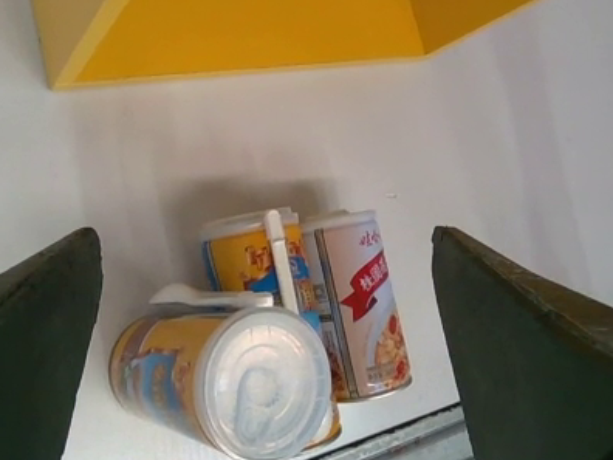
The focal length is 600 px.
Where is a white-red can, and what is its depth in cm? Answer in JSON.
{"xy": [347, 259], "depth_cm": 39.8}
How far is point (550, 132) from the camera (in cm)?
64.8
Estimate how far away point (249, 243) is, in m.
0.365
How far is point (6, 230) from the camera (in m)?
0.354
